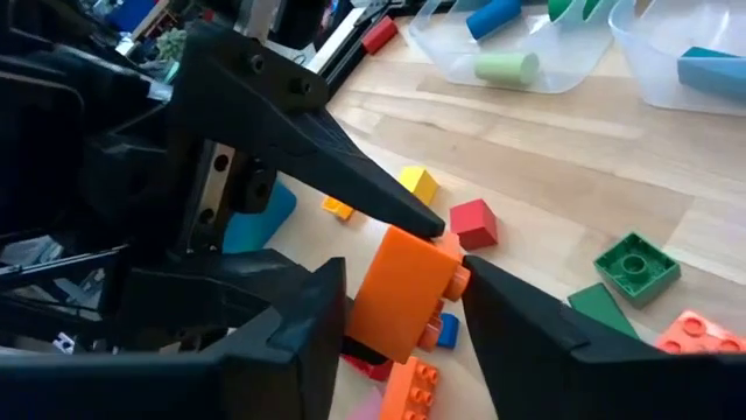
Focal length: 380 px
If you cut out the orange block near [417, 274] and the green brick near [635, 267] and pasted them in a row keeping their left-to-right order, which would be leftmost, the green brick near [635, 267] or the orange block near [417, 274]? the orange block
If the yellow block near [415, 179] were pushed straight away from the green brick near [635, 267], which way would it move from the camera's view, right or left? left
